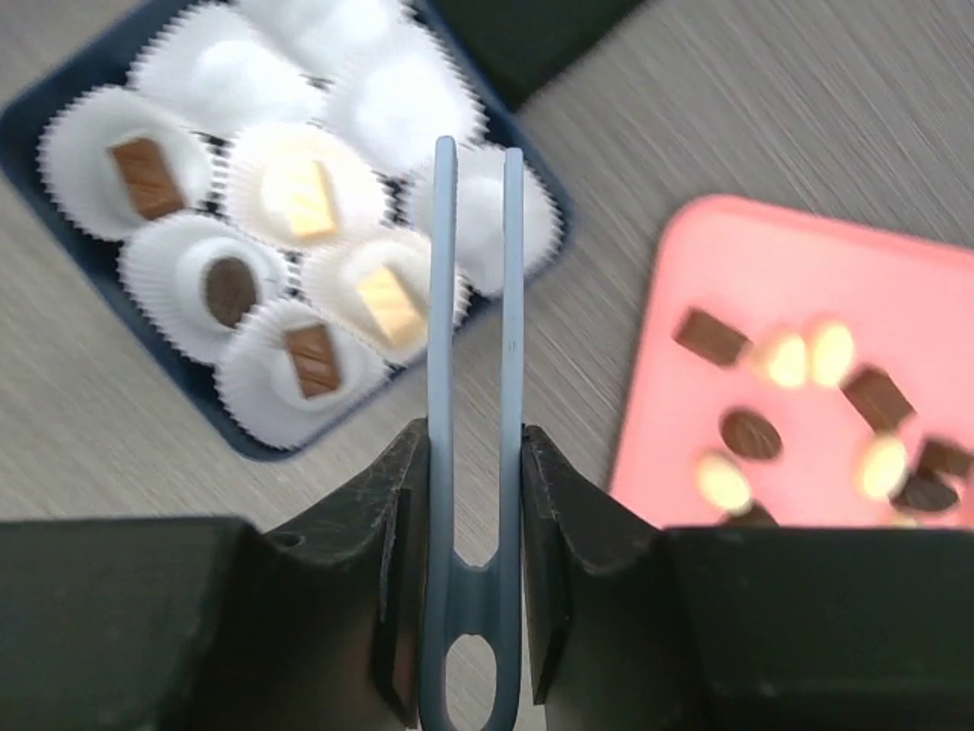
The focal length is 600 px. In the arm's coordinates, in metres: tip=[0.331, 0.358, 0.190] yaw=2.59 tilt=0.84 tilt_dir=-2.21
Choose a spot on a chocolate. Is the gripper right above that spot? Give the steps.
Chocolate: pixel (154, 194)
Where the gripper would land: (454, 387)
Error right in the picture ≈ -0.143 m
Error up in the picture ≈ 0.093 m
Picture right, in the arm's axes = (cos(yaw), sin(yaw)) = (cos(2.59), sin(2.59)) = (-0.852, 0.524)
Picture up, in the arm's axes = (-sin(yaw), cos(yaw)) = (-0.524, -0.852)
Move = error right × picture right + error up × picture up = -0.143 × (-0.852, 0.524) + 0.093 × (-0.524, -0.852) = (0.073, -0.154) m
Target = tip + move = (0.331, 0.358) + (0.073, -0.154) = (0.404, 0.204) m
Distance to move = √(0.073² + (-0.154)²) = 0.170 m
Lined up (within 0.02 m)? 0.170 ≥ 0.02, so no
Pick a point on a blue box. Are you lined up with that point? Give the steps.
Blue box: pixel (102, 61)
Where the gripper would land: (454, 387)
Error right in the picture ≈ -0.150 m
Error up in the picture ≈ 0.140 m
Picture right, in the arm's axes = (cos(yaw), sin(yaw)) = (cos(2.59), sin(2.59)) = (-0.852, 0.524)
Picture up, in the arm's axes = (-sin(yaw), cos(yaw)) = (-0.524, -0.852)
Move = error right × picture right + error up × picture up = -0.150 × (-0.852, 0.524) + 0.140 × (-0.524, -0.852) = (0.054, -0.198) m
Target = tip + move = (0.331, 0.358) + (0.054, -0.198) = (0.385, 0.160) m
Distance to move = √(0.054² + (-0.198)²) = 0.205 m
Lined up (within 0.02 m)? 0.205 ≥ 0.02, so no
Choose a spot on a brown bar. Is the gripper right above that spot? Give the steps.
Brown bar: pixel (309, 343)
Where the gripper would land: (454, 387)
Error right in the picture ≈ -0.072 m
Error up in the picture ≈ 0.023 m
Picture right, in the arm's axes = (cos(yaw), sin(yaw)) = (cos(2.59), sin(2.59)) = (-0.852, 0.524)
Picture up, in the arm's axes = (-sin(yaw), cos(yaw)) = (-0.524, -0.852)
Move = error right × picture right + error up × picture up = -0.072 × (-0.852, 0.524) + 0.023 × (-0.524, -0.852) = (0.049, -0.057) m
Target = tip + move = (0.331, 0.358) + (0.049, -0.057) = (0.380, 0.301) m
Distance to move = √(0.049² + (-0.057)²) = 0.075 m
Lined up (within 0.02 m)? 0.075 ≥ 0.02, so no
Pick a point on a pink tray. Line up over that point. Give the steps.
Pink tray: pixel (766, 267)
Where the gripper would land: (454, 387)
Error right in the picture ≈ 0.169 m
Error up in the picture ≈ 0.065 m
Picture right, in the arm's axes = (cos(yaw), sin(yaw)) = (cos(2.59), sin(2.59)) = (-0.852, 0.524)
Picture up, in the arm's axes = (-sin(yaw), cos(yaw)) = (-0.524, -0.852)
Move = error right × picture right + error up × picture up = 0.169 × (-0.852, 0.524) + 0.065 × (-0.524, -0.852) = (-0.178, 0.033) m
Target = tip + move = (0.331, 0.358) + (-0.178, 0.033) = (0.153, 0.391) m
Distance to move = √((-0.178)² + 0.033²) = 0.181 m
Lined up before the move (within 0.02 m)? 0.181 ≥ 0.02, so no
